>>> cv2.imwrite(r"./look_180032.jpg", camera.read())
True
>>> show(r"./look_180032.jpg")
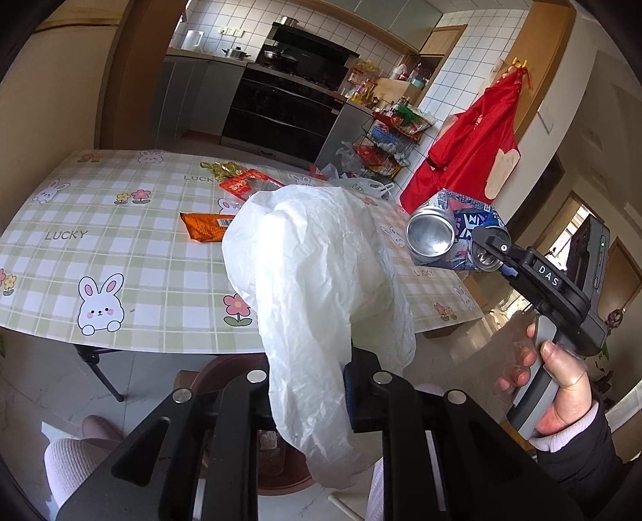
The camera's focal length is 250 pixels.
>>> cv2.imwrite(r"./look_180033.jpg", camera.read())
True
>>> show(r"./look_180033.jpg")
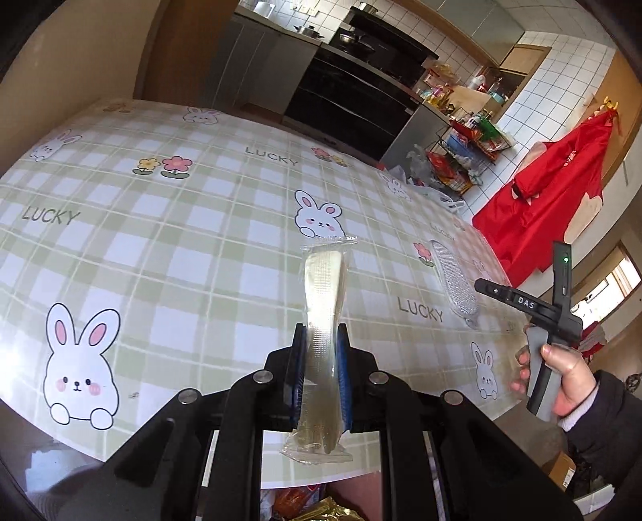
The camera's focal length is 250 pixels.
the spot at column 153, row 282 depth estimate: 171 millimeters.
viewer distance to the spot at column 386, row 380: 76 millimeters.
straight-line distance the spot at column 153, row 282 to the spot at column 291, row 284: 128 millimeters.
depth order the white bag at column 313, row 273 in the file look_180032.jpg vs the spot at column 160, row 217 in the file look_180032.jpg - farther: The spot at column 160, row 217 in the file look_180032.jpg.
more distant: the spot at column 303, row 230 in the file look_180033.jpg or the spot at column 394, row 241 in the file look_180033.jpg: The spot at column 394, row 241 in the file look_180033.jpg.
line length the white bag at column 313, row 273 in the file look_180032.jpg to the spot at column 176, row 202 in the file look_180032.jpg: 448 millimeters.
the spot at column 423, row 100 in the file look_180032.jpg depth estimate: 1542 millimeters.
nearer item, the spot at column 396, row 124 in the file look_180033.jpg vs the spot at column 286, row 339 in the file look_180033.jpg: The spot at column 286, row 339 in the file look_180033.jpg.
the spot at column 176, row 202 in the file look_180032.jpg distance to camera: 420 millimeters.
